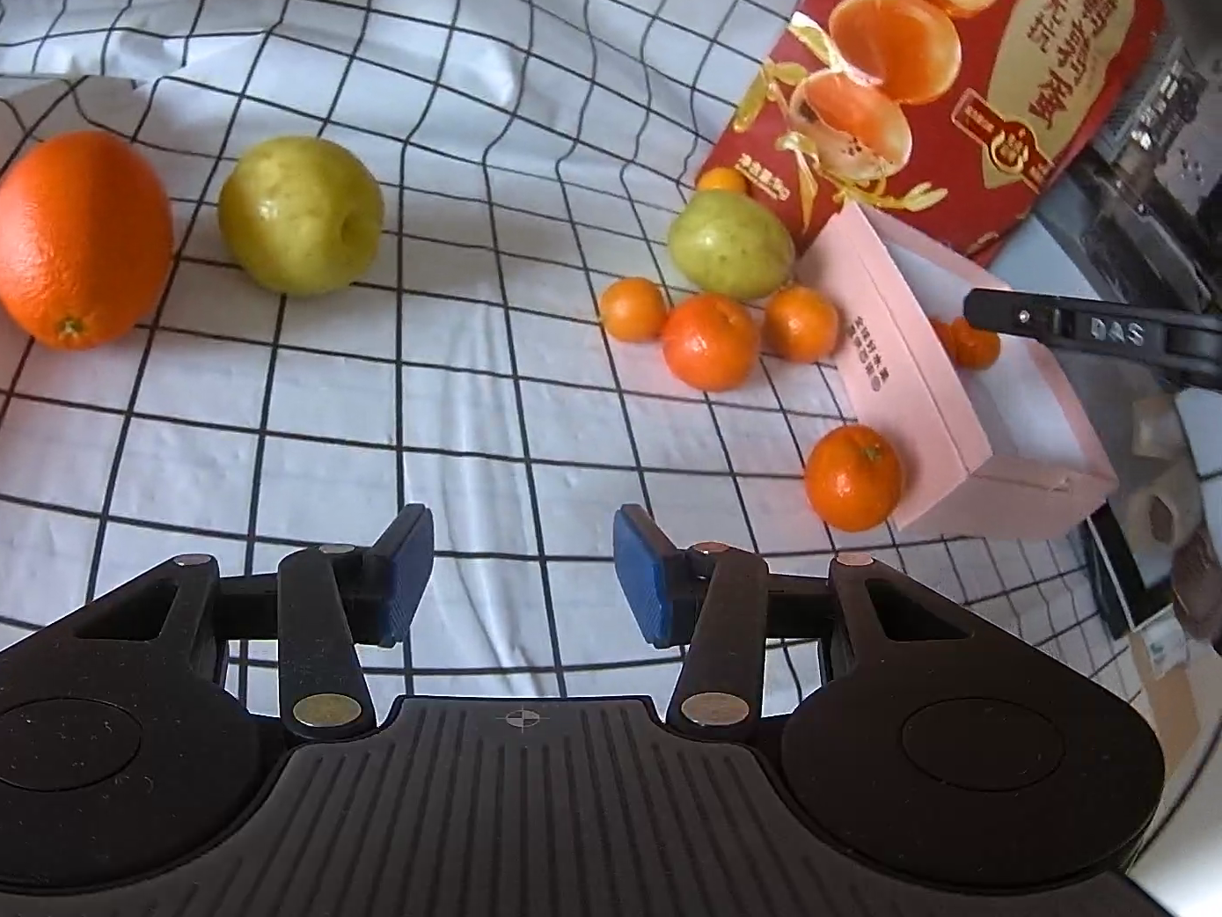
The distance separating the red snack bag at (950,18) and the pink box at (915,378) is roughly 22.7 cm.
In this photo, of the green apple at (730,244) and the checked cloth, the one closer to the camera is the checked cloth.
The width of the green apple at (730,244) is 6.6 cm.
